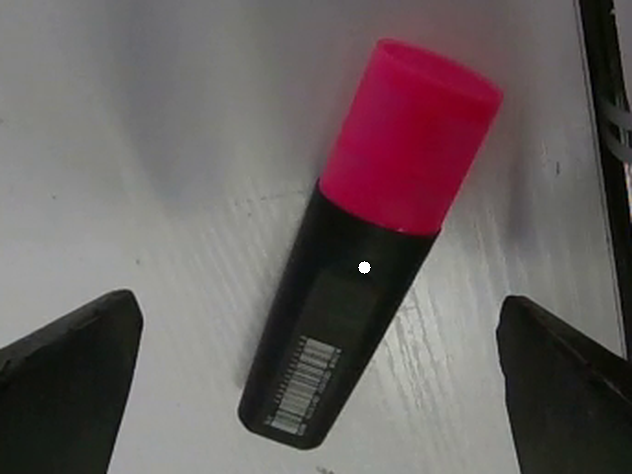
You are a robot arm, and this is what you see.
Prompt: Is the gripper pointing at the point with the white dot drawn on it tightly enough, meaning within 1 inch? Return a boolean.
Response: True

